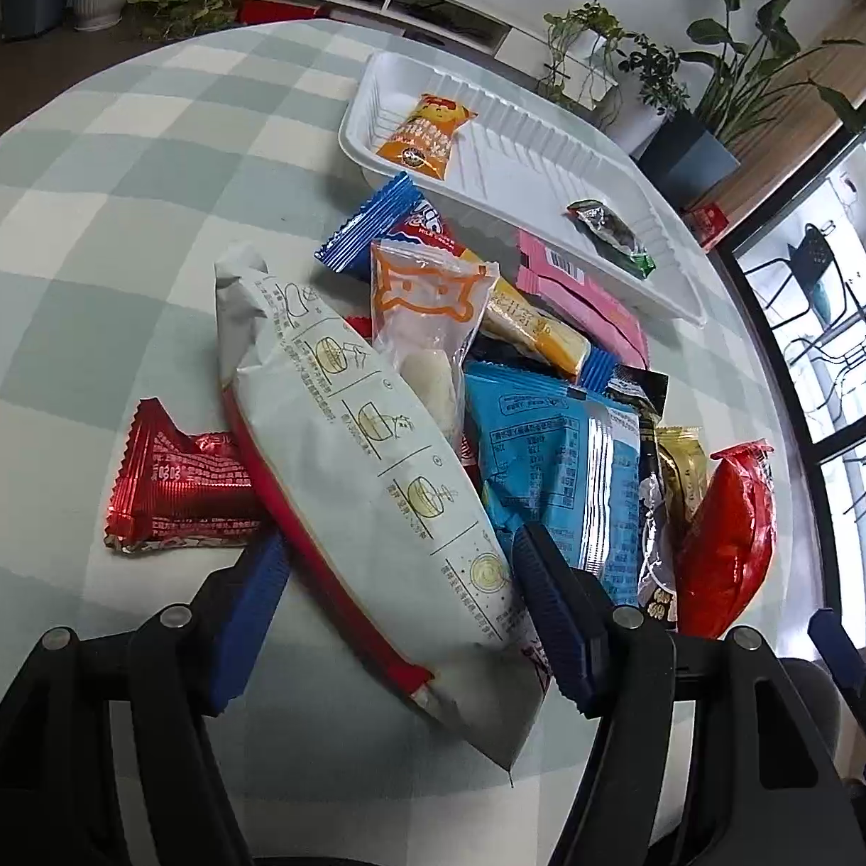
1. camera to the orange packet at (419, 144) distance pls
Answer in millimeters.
234 mm
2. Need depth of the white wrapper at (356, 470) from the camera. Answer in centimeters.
11.6 cm
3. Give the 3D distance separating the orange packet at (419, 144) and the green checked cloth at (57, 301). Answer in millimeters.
218 mm
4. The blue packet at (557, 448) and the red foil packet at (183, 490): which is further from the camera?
the blue packet
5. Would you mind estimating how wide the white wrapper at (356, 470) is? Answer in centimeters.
4.9 cm
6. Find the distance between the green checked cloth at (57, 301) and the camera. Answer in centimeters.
13.5 cm
